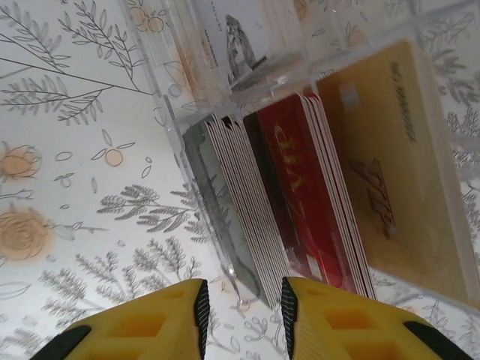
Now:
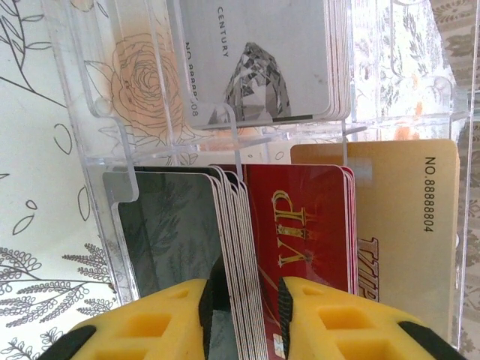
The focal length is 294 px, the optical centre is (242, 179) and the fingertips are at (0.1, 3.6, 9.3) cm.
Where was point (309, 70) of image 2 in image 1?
[253, 21]
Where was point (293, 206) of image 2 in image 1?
[286, 137]
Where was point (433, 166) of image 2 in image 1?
[398, 72]
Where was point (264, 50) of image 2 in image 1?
[233, 17]
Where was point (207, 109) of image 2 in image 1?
[225, 75]
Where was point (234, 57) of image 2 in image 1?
[224, 30]
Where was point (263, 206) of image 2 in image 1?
[272, 141]
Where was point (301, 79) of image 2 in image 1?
[252, 30]
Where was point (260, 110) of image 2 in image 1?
[243, 64]
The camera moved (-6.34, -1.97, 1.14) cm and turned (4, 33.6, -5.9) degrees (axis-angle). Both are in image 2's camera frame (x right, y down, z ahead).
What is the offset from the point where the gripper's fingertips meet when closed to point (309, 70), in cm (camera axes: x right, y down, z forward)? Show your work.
Same point in image 1: (253, 21)
Lens distortion: small
Corrected for the turn = (253, 21) rotated by (-4, -33.6, 5.9) degrees = (85, 19)
Shift in x = 85 - 309 = -224 px
Pixels from centre = 85 - 242 = -157 px
Depth = (focal length × move right - pixels from centre × move ahead) / shift = (294 × (-6.34) - (-157) × 1.14) / (-224) = (-1863.96 - (-178.98)) / (-224) = -1684.98 / (-224) = 7.5 cm
Right of the camera = (x - centre x) × depth / focal length = (309 - 242) × 7.5 / 294 = 1.7 cm
Down from the camera = (y - centre y) × depth / focal length = (70 - 179) × 7.5 / 294 = -2.8 cm
From the fingertips = (right, down, depth) - fingertips = (1.7, -2.8, 7.5) - (0.1, 3.6, 9.3) = (1.6, -6.4, -1.8) cm
Would closing now pinch that exact spot? no
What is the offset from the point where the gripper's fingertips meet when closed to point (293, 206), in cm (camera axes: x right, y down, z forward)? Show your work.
Same point in image 1: (286, 137)
Lens distortion: small
Corrected for the turn = (286, 137) rotated by (-4, -33.6, 5.9) degrees = (109, 151)
Shift in x = 109 - 293 = -184 px
Pixels from centre = 109 - 242 = -133 px
Depth = (focal length × move right - pixels from centre × move ahead) / shift = (294 × (-6.34) - (-133) × 1.14) / (-184) = (-1863.96 - (-151.62)) / (-184) = -1712.34 / (-184) = 9.3 cm
Right of the camera = (x - centre x) × depth / focal length = (293 - 242) × 9.3 / 294 = 1.6 cm
Down from the camera = (y - centre y) × depth / focal length = (206 - 179) × 9.3 / 294 = 0.9 cm
From the fingertips = (right, down, depth) - fingertips = (1.6, 0.9, 9.3) - (0.1, 3.6, 9.3) = (1.5, -2.7, 0.0) cm
Would closing now pinch that exact spot? no
